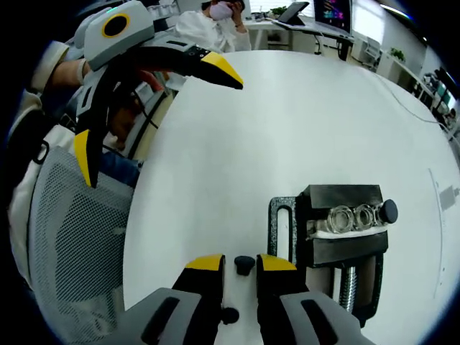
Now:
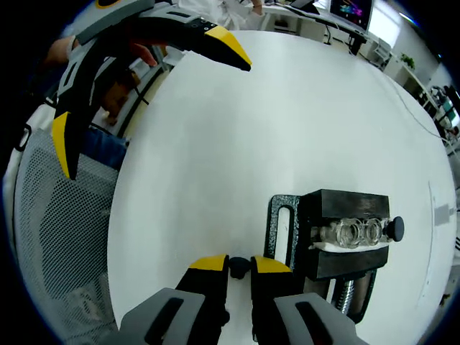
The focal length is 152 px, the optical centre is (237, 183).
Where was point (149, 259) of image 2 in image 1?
[163, 264]
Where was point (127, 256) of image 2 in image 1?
[142, 263]
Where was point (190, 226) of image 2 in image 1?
[199, 231]
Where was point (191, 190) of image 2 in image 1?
[200, 200]
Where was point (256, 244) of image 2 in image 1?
[260, 243]
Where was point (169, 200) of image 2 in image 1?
[181, 210]
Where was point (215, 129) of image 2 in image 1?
[217, 146]
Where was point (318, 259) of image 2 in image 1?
[313, 246]
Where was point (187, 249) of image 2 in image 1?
[197, 251]
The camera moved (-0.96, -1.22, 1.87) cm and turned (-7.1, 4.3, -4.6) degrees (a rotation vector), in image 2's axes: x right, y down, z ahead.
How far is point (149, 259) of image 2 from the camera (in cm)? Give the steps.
In image 1: (163, 264)
Lens distortion: too large to triangulate
Depth by eye ≈ 12.1 cm
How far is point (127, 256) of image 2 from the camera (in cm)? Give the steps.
In image 1: (142, 263)
Lens distortion: too large to triangulate
Depth by eye ≈ 12.1 cm
